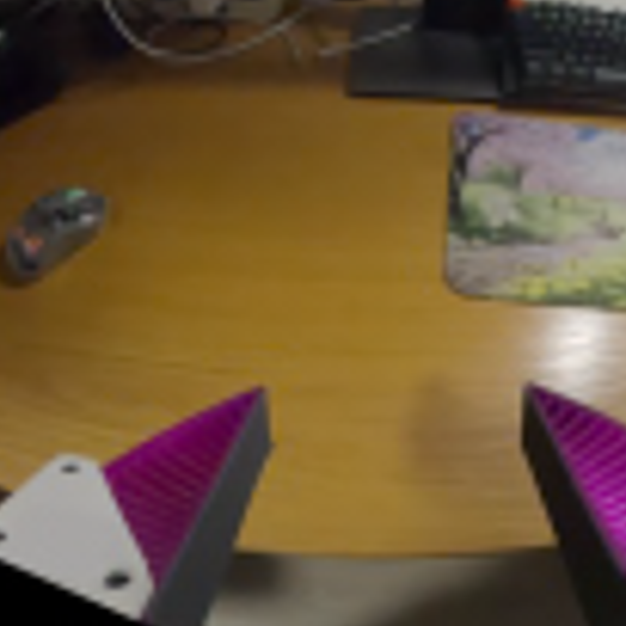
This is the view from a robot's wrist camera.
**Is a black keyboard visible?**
Yes

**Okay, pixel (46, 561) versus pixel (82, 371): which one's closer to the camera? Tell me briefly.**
Pixel (46, 561), it seems.

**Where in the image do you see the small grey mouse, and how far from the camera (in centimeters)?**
(46, 230), 39.4 centimeters

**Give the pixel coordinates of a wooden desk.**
(297, 248)

